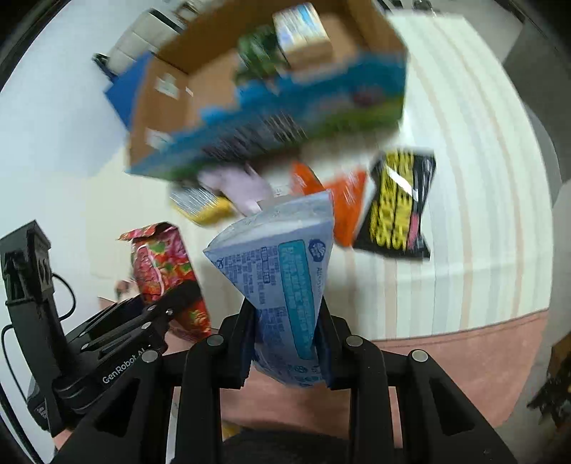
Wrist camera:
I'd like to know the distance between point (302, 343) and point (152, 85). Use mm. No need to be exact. 461
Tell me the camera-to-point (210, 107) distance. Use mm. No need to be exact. 329
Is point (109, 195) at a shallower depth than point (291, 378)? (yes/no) no
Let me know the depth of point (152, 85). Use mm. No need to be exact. 281
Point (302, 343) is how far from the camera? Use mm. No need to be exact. 89
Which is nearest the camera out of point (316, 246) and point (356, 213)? point (316, 246)
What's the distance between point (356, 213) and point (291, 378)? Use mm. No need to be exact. 203
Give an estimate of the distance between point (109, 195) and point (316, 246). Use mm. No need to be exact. 730
